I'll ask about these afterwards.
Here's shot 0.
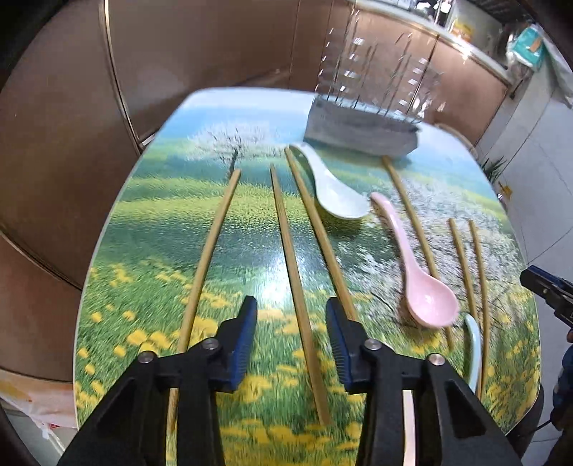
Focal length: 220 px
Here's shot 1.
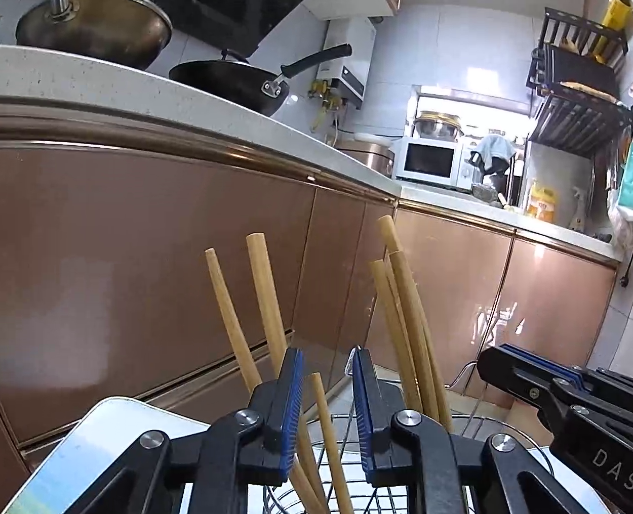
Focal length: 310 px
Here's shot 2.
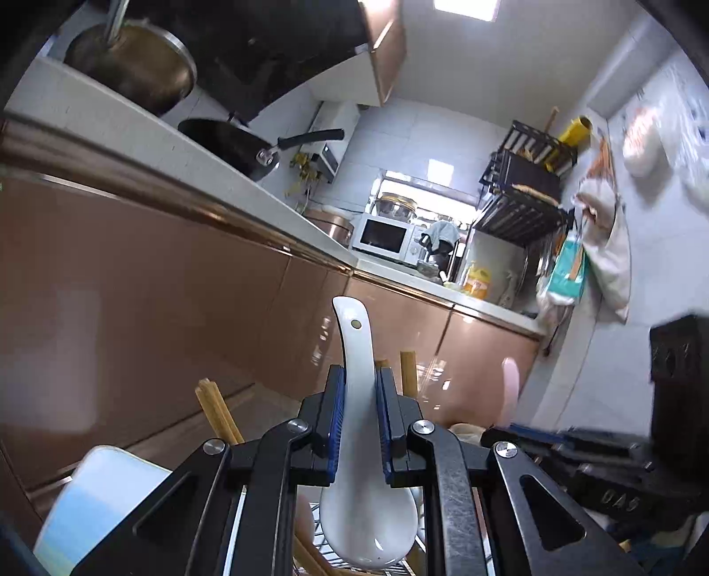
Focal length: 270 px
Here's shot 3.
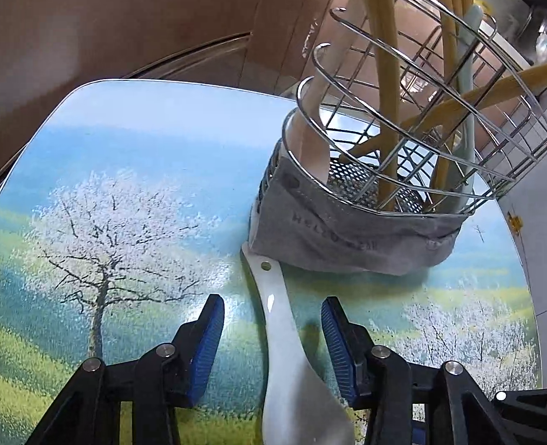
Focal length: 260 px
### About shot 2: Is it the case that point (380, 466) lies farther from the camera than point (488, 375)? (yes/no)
No.

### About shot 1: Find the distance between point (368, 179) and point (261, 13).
70.2 cm.

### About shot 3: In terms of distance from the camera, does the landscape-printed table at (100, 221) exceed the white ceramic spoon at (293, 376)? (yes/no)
Yes.

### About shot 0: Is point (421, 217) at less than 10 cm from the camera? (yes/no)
No.

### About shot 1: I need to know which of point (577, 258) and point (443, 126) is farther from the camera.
Point (443, 126).

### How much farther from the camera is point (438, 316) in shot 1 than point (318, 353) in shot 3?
95.4 cm.

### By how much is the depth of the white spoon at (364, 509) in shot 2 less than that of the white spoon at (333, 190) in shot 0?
12.1 cm.

